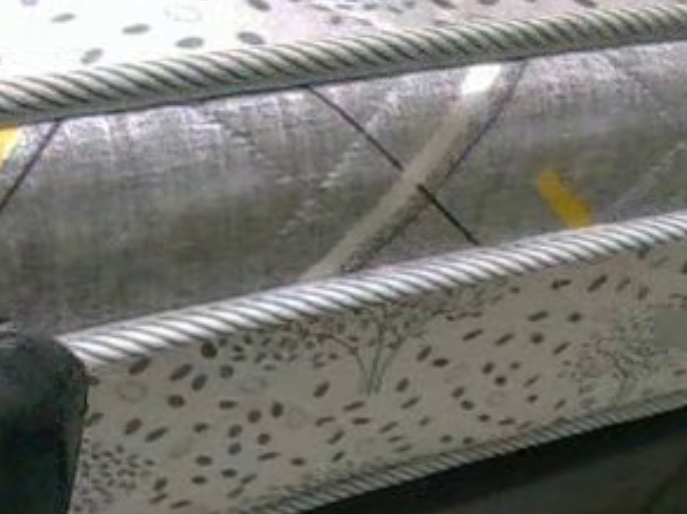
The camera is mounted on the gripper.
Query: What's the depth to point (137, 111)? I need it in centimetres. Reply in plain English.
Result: The distance between the camera and point (137, 111) comes out to 26.3 cm.
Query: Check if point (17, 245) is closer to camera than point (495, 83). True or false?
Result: true
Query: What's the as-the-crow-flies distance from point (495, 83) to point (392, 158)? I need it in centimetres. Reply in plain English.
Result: Measured point to point, point (495, 83) and point (392, 158) are 4.2 cm apart.
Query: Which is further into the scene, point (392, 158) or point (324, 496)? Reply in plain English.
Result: From the camera's viewpoint, the farther of point (392, 158) and point (324, 496) is point (324, 496).
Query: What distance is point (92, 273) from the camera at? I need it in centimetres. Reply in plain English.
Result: Relative to the camera, point (92, 273) sits at a depth of 26.4 cm.
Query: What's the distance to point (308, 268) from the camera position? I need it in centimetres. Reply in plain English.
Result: The depth of point (308, 268) is 30.0 cm.
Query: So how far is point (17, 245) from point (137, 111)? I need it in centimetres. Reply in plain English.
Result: The real-world distance between point (17, 245) and point (137, 111) is approximately 4.8 cm.
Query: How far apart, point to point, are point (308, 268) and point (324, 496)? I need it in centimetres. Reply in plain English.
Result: The distance separating point (308, 268) and point (324, 496) is roughly 14.9 cm.
